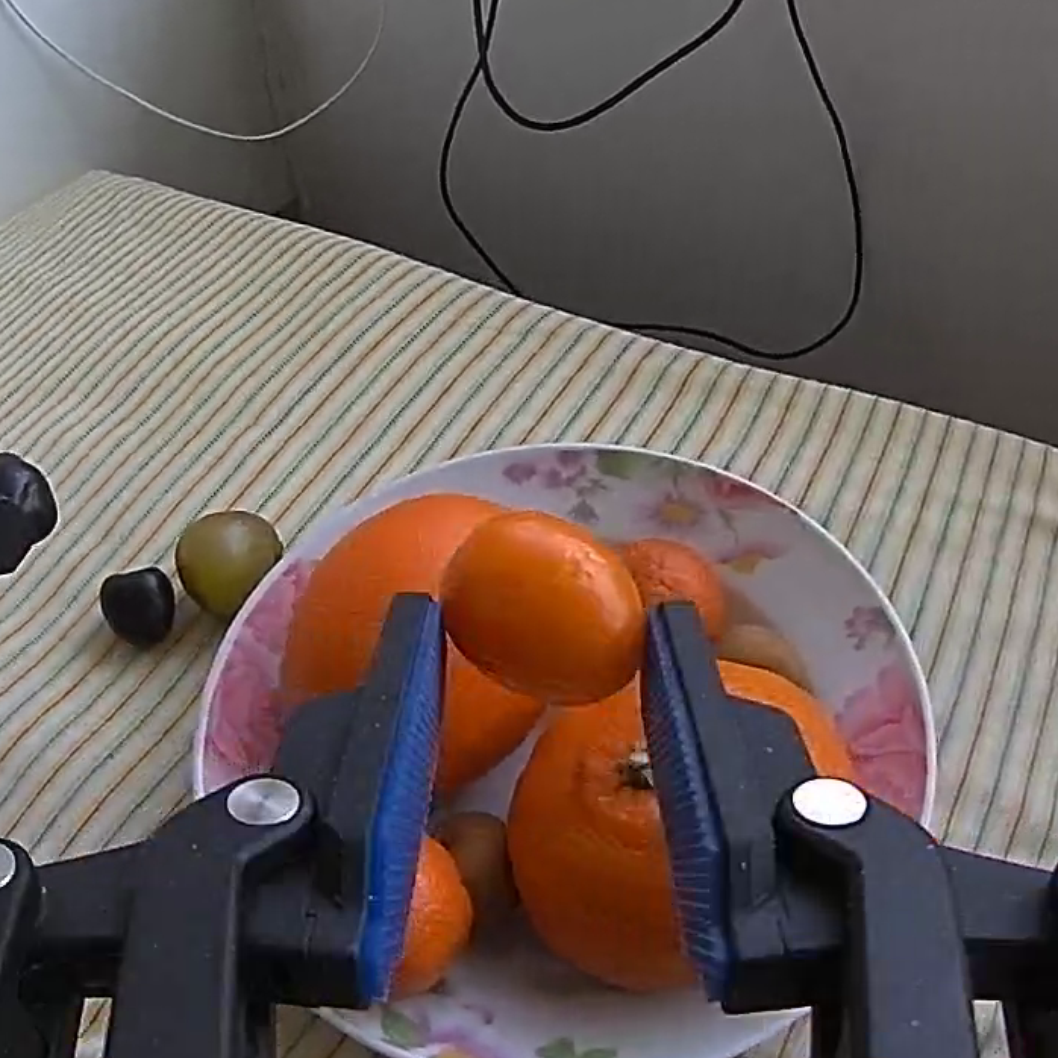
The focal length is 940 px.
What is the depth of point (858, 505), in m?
0.287
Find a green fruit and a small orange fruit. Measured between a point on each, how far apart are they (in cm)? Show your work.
Green fruit: pixel (226, 550), depth: about 26.0 cm
Small orange fruit: pixel (538, 605), depth: about 11.4 cm
Gap across the image: about 9.2 cm
Depth gap = 26.0 - 11.4 = 14.6 cm
Total distance = sqrt(gap across the image^2 + depth gap^2) = sqrt(9.2^2 + 14.6^2) = 17.3 cm
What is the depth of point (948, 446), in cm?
30.3
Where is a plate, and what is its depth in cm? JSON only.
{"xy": [522, 1022], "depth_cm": 16.0}
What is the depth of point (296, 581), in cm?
24.3
